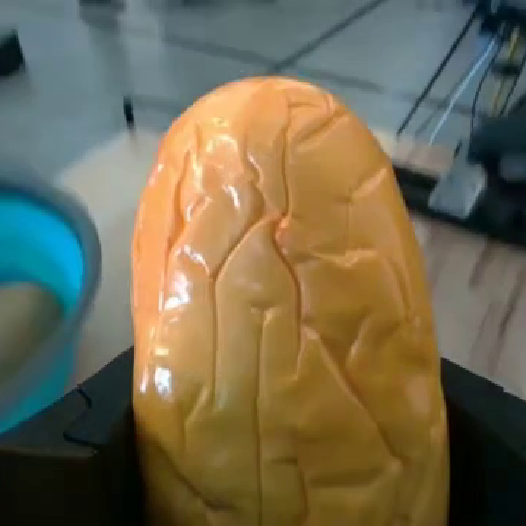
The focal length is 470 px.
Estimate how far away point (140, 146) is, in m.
0.474
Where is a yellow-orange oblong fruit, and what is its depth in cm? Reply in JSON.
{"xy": [290, 298], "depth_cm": 6.5}
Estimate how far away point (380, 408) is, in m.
0.063
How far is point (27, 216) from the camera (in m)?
0.291
